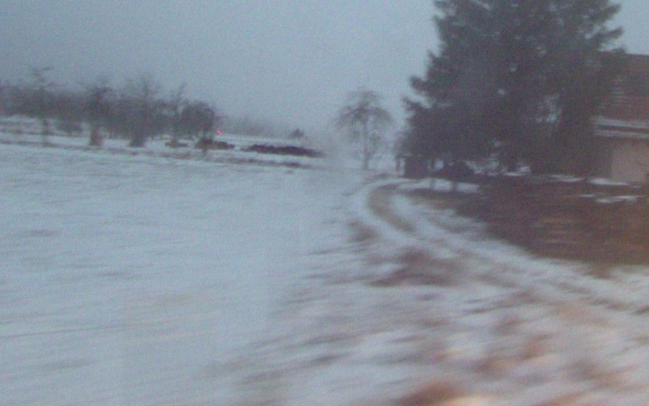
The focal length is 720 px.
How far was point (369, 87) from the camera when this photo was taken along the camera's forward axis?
2433 inches

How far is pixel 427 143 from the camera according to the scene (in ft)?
124

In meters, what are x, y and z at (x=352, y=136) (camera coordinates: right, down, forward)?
(2.51, -5.41, 61.22)

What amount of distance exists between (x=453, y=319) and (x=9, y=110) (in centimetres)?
6100

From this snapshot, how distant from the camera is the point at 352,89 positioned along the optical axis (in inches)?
2442

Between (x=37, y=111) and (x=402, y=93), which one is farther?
(x=37, y=111)

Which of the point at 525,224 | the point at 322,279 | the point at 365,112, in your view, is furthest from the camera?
the point at 365,112

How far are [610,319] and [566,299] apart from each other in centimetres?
95

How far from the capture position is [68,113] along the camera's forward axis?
6512 centimetres

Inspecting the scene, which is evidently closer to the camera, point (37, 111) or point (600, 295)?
point (600, 295)

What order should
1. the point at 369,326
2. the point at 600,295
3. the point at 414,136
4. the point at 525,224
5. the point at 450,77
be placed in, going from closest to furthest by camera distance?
1. the point at 369,326
2. the point at 600,295
3. the point at 525,224
4. the point at 450,77
5. the point at 414,136

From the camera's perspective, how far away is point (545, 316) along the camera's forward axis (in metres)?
9.80

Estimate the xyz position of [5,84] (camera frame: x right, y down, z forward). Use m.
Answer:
(-27.17, -9.73, 63.45)

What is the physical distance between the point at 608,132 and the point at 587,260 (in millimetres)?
21907

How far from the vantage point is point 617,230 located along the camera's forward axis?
1694 centimetres

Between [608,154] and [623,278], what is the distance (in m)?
25.0

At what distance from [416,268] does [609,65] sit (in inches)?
1072

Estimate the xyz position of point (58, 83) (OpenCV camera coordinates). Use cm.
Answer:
(-2294, -995, 6413)

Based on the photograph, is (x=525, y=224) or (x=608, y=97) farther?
(x=608, y=97)

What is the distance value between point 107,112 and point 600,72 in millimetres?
51876

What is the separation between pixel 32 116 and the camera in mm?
61570

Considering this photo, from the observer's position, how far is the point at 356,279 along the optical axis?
36.2ft

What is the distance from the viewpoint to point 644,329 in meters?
9.26
